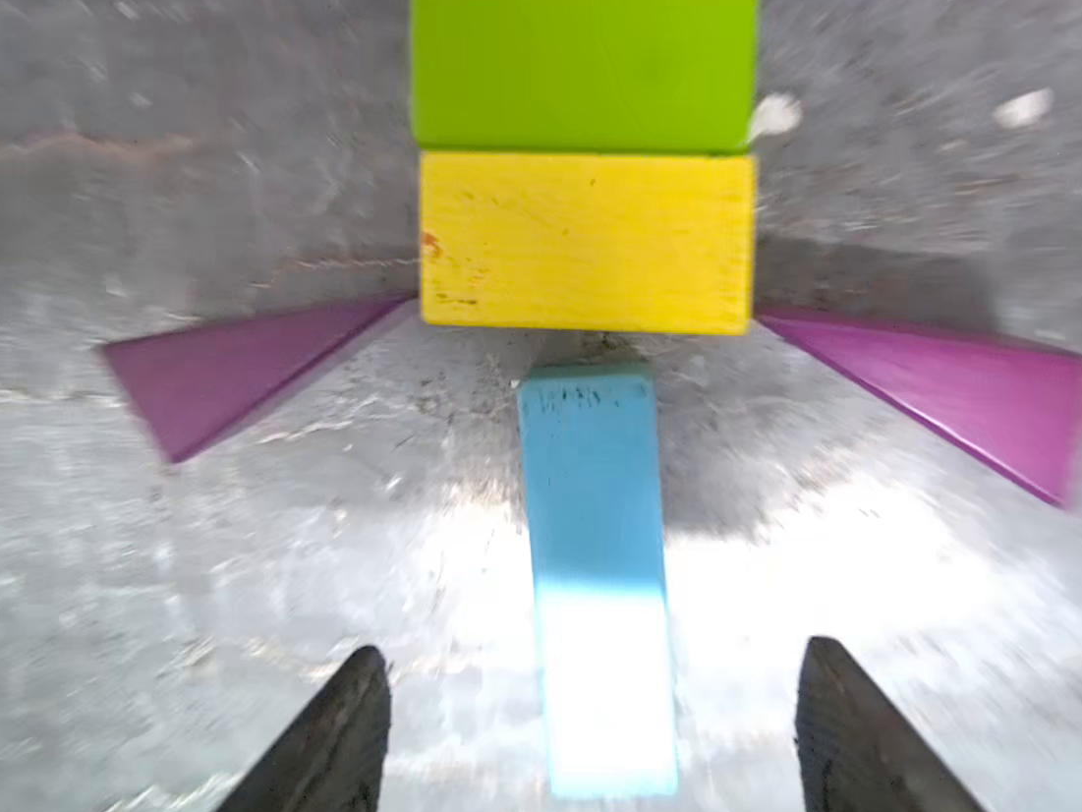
wondering how long the blue bar at <599, 571> is
(in mm)
91

Do you know how wide the blue bar at <599, 571> is? (in mm)
28

how far away is the yellow block at <583, 238> from the camera in this shot
(in mm)
118

Next: overall length of the yellow block at <583, 238>. (in mm)
60

